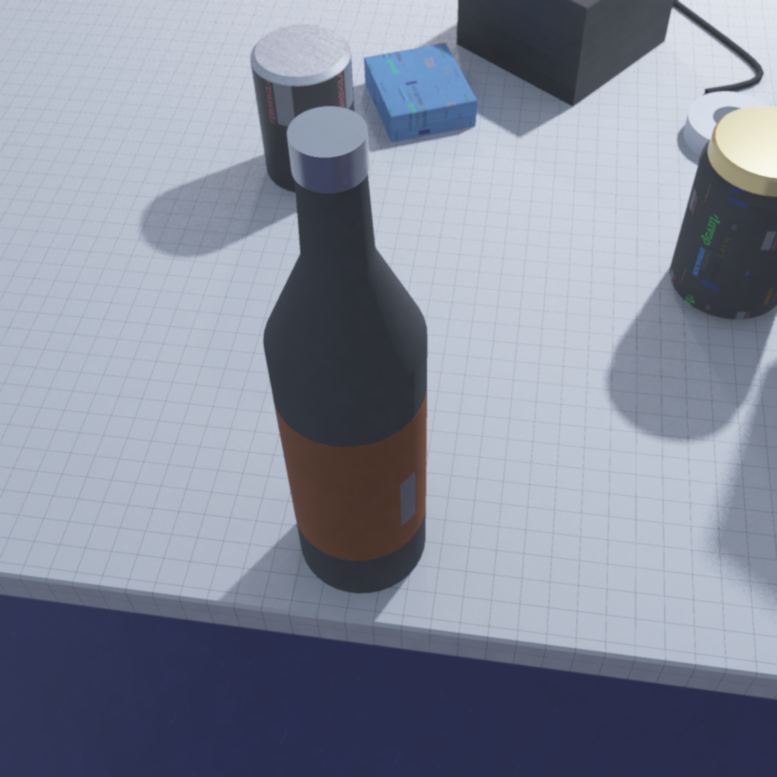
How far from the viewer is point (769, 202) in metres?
0.624

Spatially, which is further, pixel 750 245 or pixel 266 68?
pixel 266 68

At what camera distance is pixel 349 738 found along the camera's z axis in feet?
4.601

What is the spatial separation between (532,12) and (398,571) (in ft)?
1.639

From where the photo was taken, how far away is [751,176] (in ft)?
2.020

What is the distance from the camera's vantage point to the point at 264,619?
59.5 cm

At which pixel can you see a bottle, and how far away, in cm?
(348, 371), 43.6 cm

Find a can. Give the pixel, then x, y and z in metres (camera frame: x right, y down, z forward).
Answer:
(297, 85), at (-0.065, -0.215, 0.718)

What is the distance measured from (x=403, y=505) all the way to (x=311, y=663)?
100.6 cm

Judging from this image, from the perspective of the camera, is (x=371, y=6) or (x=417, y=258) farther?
(x=371, y=6)

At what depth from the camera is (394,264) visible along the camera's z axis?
75.4cm

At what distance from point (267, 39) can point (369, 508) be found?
1.316ft

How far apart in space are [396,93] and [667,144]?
0.746 ft

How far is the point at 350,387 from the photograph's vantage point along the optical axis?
44.0 cm

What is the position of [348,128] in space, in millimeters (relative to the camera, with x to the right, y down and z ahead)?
(-15, -97, 376)

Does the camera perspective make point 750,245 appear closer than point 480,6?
Yes

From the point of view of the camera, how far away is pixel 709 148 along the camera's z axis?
645 mm

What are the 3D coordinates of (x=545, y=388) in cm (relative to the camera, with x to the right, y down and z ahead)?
(10.6, 0.0, 67.9)

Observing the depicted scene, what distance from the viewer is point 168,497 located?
2.077 feet
